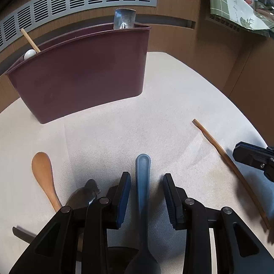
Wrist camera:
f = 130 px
The blue spoon at (143, 181) vs the surface at (69, 98), which is nearer the lens? Answer in a sentence.
The closer one is the blue spoon at (143, 181).
I'd like the distance from the camera to the surface at (231, 63). Report lengths in mm. Roughly is fine. Answer in a sentence.
It's roughly 473 mm from the lens.
Figure out whether the surface at (239, 186) or the surface at (102, 106) is nearer the camera. Tell me briefly.
Closer: the surface at (239, 186)
Between the surface at (245, 140) and the surface at (237, 150), which is at greater depth? Answer in a sentence.
The surface at (245, 140) is farther.
Estimate how far from the lens the surface at (53, 185) is. Report lengths in mm. Roughly is fine. Tell me briefly.
Maybe 116 mm.
